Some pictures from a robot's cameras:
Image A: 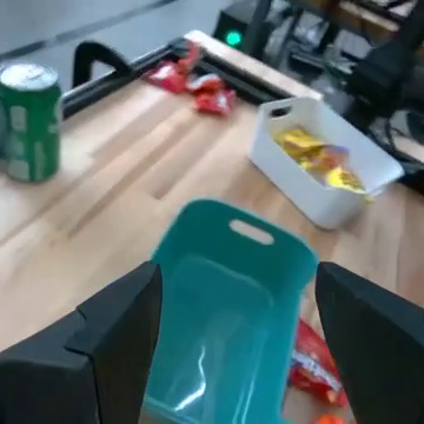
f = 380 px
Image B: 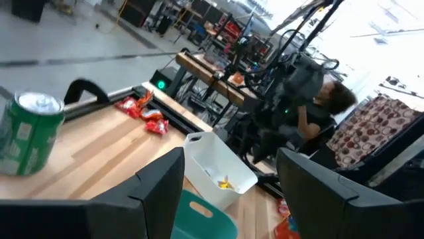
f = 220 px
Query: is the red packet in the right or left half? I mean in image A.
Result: Right.
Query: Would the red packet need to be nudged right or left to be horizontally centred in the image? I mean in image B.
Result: Right.
